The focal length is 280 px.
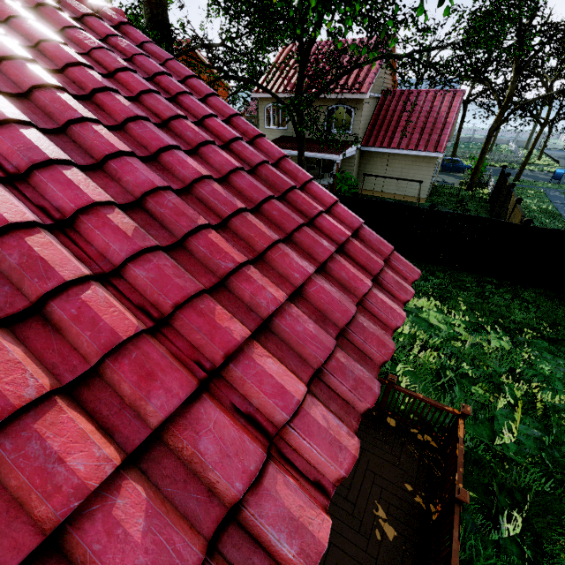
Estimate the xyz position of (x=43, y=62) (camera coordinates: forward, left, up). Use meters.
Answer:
(2.92, 2.47, 2.28)

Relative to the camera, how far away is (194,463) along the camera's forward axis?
1.48 meters

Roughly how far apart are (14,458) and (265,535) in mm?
1194

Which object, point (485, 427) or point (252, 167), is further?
point (485, 427)

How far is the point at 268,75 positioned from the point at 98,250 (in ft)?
80.2

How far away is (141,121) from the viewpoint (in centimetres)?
296

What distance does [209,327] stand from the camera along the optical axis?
1.92 metres

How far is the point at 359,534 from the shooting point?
152 inches

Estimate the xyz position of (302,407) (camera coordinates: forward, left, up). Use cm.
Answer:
(190, -13, -84)

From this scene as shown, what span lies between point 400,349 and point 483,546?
408 centimetres

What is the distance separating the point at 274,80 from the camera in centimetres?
2033

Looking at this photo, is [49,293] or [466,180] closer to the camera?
[49,293]

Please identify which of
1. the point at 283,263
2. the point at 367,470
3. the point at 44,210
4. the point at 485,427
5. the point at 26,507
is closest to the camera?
the point at 26,507

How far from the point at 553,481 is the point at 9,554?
24.8ft

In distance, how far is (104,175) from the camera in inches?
95.0

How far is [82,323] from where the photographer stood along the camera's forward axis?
1.58 m

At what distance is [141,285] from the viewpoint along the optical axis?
193 centimetres

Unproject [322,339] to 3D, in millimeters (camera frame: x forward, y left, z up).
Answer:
(2311, -329, -466)

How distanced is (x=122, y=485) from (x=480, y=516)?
5.91 metres

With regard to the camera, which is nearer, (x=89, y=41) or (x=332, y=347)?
(x=332, y=347)

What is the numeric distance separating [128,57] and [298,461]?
5.10m

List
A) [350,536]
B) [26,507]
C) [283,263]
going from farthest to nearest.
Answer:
[350,536] > [283,263] > [26,507]

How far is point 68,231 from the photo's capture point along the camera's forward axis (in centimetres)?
197
